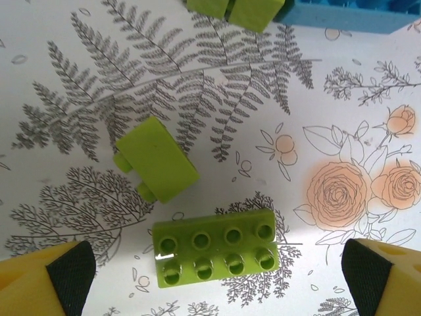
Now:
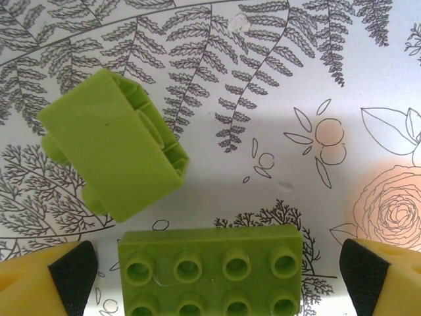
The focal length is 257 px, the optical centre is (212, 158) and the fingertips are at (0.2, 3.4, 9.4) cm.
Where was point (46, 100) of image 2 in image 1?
[97, 135]
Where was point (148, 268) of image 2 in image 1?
[175, 243]
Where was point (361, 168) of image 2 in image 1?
[308, 166]
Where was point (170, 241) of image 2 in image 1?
[187, 224]
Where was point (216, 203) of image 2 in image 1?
[215, 197]
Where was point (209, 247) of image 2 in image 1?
[214, 225]
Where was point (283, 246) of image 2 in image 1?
[262, 220]
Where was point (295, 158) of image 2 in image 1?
[264, 163]
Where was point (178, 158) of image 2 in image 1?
[193, 166]
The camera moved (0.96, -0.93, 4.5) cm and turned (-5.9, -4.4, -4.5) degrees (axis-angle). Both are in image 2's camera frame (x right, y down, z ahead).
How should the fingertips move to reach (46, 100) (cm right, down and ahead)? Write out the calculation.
In image 1: (97, 135)
Lens distortion: small
Without the rotation = (97, 135) rotated by (5.9, 4.4, 4.5) degrees = (121, 101)
Parallax in x = 121 - 46 = 75 px
Pixels from centre = 121 - 212 = -91 px
Depth = (focal length * move right - pixels from centre * move ahead) / parallax = (257 * 0.96 - (-91) * 4.5) / 75 = (246.72 - (-409.5)) / 75 = 656.22 / 75 = 8.7 cm
Right of the camera = (x - centre x) * depth / focal length = (46 - 212) * 8.7 / 257 = -5.6 cm
Down from the camera = (y - centre y) * depth / focal length = (100 - 158) * 8.7 / 257 = -2.0 cm
From the fingertips = (right, down, depth) - fingertips = (-5.6, -2.0, 8.7) - (0.2, 3.4, 9.4) = (-5.8, -5.4, -0.7) cm
Would the fingertips close on that exact spot? no
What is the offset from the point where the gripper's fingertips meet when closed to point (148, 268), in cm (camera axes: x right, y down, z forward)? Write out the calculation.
In image 1: (175, 243)
Lens distortion: small
Without the rotation = (175, 243) rotated by (5.9, 4.4, 4.5) degrees = (190, 212)
Parallax in y = 212 - 268 = -56 px
Pixels from centre = 212 - 158 = 54 px
Depth = (focal length * move down - pixels from centre * move ahead) / parallax = (257 * (-0.93) - 54 * 4.5) / (-56) = (-239.01 - 243) / (-56) = -482.01 / (-56) = 8.6 cm
Right of the camera = (x - centre x) * depth / focal length = (148 - 212) * 8.6 / 257 = -2.1 cm
Down from the camera = (y - centre y) * depth / focal length = (268 - 158) * 8.6 / 257 = 3.7 cm
From the fingertips = (right, down, depth) - fingertips = (-2.1, 3.7, 8.6) - (0.2, 3.4, 9.4) = (-2.3, 0.3, -0.8) cm
Would the fingertips close on that exact spot? maybe
